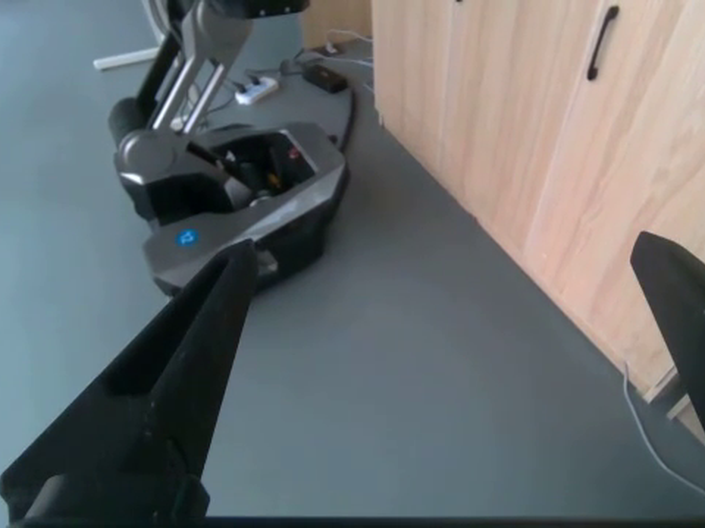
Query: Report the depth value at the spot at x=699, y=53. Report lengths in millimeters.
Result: 631 mm
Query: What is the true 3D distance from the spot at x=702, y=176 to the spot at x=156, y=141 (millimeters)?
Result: 965 mm
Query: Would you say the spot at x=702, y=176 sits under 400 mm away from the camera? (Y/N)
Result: N
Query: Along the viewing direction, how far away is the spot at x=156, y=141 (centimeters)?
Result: 99 cm
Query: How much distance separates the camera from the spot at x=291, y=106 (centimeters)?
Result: 164 cm
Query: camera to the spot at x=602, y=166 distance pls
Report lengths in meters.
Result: 0.84 m
